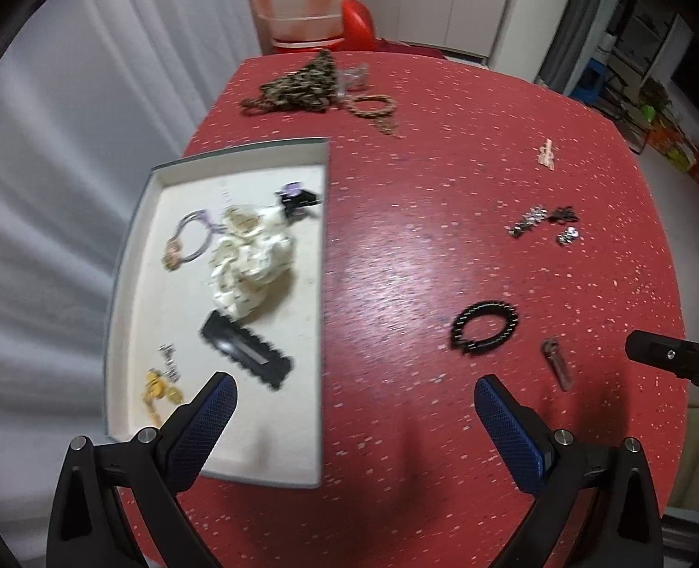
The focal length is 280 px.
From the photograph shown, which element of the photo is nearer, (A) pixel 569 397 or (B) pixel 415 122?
(A) pixel 569 397

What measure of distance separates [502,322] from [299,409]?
178mm

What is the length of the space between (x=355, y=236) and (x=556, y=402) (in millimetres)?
237

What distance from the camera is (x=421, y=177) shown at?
0.861ft

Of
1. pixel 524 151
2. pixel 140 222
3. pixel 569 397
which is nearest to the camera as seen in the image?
pixel 569 397

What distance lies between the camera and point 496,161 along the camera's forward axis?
0.271 meters

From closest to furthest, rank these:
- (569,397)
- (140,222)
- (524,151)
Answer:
(569,397), (140,222), (524,151)

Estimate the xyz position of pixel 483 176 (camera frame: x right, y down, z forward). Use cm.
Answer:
(14.1, -11.4, 26.3)

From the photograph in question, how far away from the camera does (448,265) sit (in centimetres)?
23.2

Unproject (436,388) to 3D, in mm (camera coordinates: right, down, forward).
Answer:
(67, 80, 201)

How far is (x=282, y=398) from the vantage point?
0.199 m

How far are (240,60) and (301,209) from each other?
0.803 metres

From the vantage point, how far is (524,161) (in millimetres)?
273

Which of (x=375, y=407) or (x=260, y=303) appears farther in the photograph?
(x=260, y=303)

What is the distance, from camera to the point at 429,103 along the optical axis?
1.002 ft

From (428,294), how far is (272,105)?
291 millimetres

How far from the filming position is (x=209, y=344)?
213 mm

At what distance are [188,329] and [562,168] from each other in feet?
1.511

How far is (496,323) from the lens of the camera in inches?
8.42

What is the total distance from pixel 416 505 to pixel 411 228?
0.235 meters

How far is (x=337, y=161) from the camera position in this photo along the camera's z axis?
0.272 metres

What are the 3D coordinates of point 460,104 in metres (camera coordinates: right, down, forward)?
(0.148, -0.243, 0.307)

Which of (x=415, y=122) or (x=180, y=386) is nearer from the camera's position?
(x=180, y=386)
